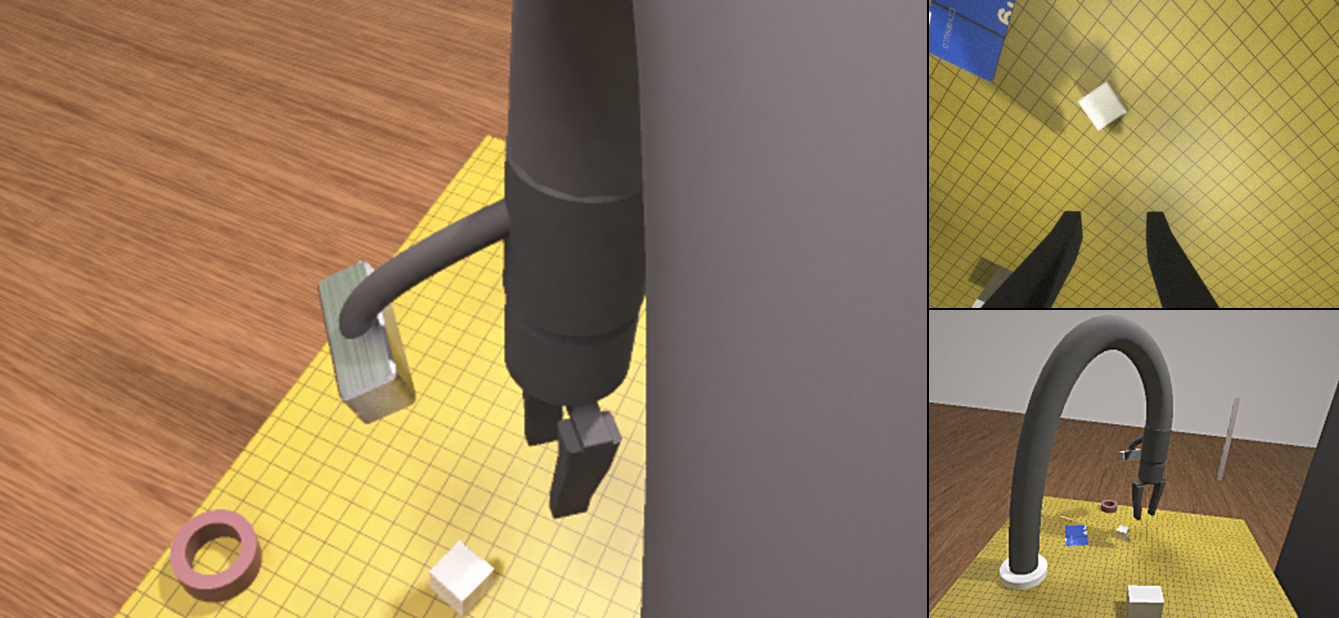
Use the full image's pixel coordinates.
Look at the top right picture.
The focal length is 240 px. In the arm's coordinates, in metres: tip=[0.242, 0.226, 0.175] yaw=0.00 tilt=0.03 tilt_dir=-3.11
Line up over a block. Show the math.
Block: pixel (1104, 104)
Where the gripper would land: (1124, 164)
Offset right in the image ≈ -0.012 m
Offset up in the image ≈ 0.056 m
Image right, in the arm's axes = (cos(yaw), sin(yaw)) = (cos(0.00), sin(0.00)) = (1.000, 0.000)
Image up, in the arm's axes = (-sin(yaw), cos(yaw)) = (0.000, 1.000)
Move = offset right * image right + offset up * image up = -0.012 * (1.000, 0.000) + 0.056 * (0.000, 1.000) = (-0.012, 0.056) m
Target = tip + move = (0.242, 0.226) + (-0.012, 0.056) = (0.230, 0.282) m
Length of the move = sqrt((-0.012)^2 + 0.056^2) = 0.057 m
Already lined up (within 0.02 m)? 0.057 >= 0.02, so no
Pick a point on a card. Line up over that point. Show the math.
Card: pixel (969, 33)
Where the gripper would land: (1124, 164)
Offset right in the image ≈ -0.114 m
Offset up in the image ≈ 0.104 m
Image right, in the arm's axes = (cos(yaw), sin(yaw)) = (cos(0.00), sin(0.00)) = (1.000, 0.000)
Image up, in the arm's axes = (-sin(yaw), cos(yaw)) = (0.000, 1.000)
Move = offset right * image right + offset up * image up = -0.114 * (1.000, 0.000) + 0.104 * (0.000, 1.000) = (-0.114, 0.104) m
Target = tip + move = (0.242, 0.226) + (-0.114, 0.104) = (0.128, 0.330) m
Length of the move = sqrt((-0.114)^2 + 0.104^2) = 0.154 m
Already lined up (within 0.02 m)? 0.154 >= 0.02, so no
